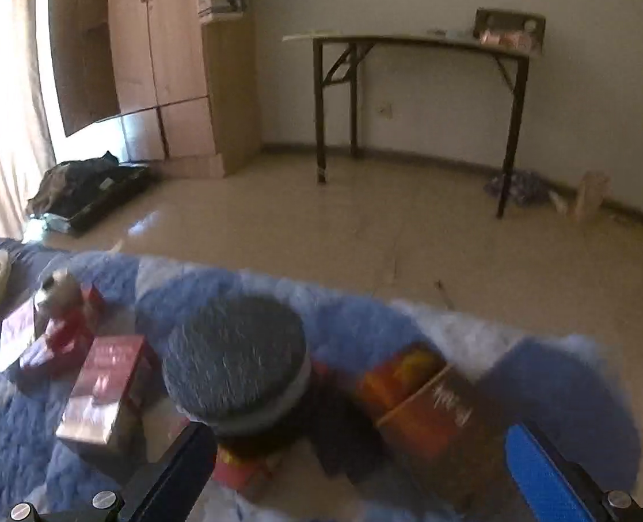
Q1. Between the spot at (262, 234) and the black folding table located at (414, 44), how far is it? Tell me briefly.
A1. Roughly 0.89 m in a straight line.

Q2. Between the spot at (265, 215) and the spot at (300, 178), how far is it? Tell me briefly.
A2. Roughly 0.36 m in a straight line.

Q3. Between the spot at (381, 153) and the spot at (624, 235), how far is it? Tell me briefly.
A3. Roughly 1.25 m in a straight line.

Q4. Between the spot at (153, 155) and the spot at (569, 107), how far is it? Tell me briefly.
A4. Roughly 2.07 m in a straight line.

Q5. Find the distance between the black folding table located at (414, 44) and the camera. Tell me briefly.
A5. It's roughly 1.10 m from the lens.

